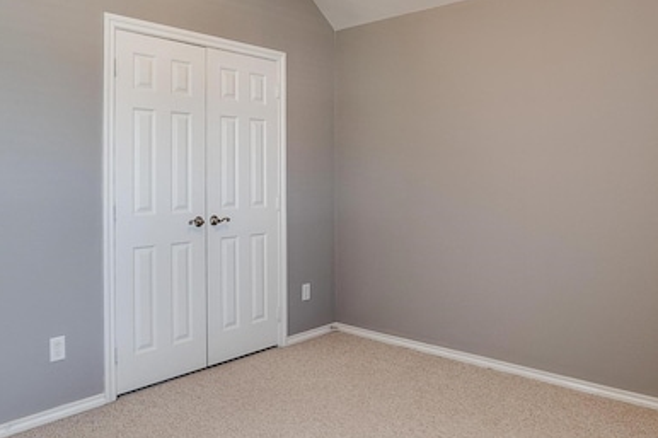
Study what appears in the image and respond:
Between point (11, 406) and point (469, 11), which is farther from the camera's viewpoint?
point (469, 11)

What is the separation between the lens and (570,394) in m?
3.07

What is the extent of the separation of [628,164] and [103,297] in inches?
115

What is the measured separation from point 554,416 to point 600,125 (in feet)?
5.21

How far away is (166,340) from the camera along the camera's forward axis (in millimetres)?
3157

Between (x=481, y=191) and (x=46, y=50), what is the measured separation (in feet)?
8.67

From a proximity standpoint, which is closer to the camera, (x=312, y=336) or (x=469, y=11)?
(x=469, y=11)

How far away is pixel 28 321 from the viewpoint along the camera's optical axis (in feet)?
8.34

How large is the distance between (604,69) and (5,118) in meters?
3.11

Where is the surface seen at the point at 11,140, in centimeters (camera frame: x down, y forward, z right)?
(-37, 241, -149)

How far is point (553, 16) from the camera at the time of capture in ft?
10.1

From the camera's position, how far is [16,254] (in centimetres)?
247

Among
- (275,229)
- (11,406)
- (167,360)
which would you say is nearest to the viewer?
(11,406)

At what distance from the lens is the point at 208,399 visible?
2936mm

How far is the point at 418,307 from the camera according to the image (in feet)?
12.5

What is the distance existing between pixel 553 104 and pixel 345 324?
223cm

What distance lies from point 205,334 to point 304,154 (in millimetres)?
1473

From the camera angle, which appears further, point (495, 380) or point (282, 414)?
point (495, 380)

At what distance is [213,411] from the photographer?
9.15 feet

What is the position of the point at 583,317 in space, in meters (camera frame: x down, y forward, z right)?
(0.56, 3.12, 1.46)

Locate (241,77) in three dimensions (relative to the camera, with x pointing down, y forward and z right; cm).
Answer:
(-96, 346, -59)

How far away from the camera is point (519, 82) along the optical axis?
323cm

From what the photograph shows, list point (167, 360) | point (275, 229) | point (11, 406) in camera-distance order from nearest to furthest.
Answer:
point (11, 406) → point (167, 360) → point (275, 229)
